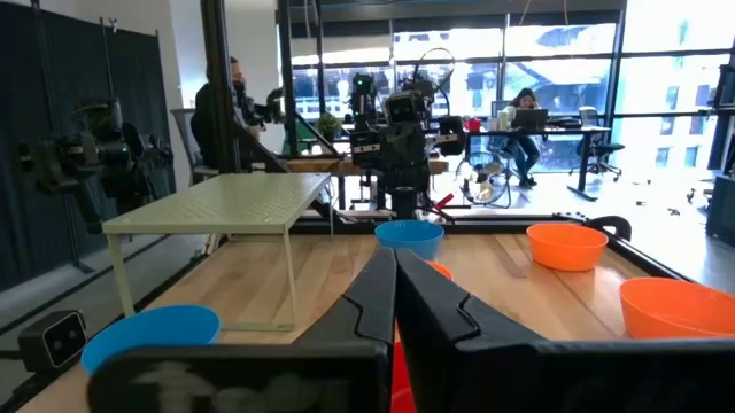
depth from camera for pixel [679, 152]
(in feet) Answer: Approximately 13.6 feet.
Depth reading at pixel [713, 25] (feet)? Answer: Depth: 12.7 feet.
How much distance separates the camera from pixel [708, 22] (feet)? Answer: It's 12.7 feet away.
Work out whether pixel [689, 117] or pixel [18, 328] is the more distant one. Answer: Pixel [689, 117], I'd say.
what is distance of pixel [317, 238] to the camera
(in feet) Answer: Roughly 2.5 feet.
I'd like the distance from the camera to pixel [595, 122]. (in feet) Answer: 13.5 feet, roughly.
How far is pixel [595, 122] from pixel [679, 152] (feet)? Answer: Roughly 3.4 feet in a straight line.
